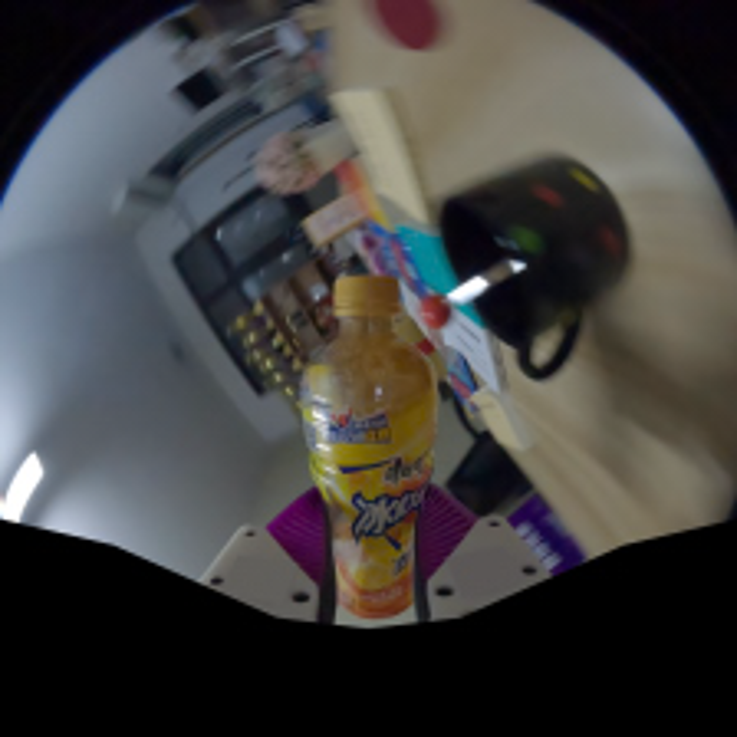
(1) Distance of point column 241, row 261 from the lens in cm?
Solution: 316
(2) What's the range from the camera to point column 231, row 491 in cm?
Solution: 278
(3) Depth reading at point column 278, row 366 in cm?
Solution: 342
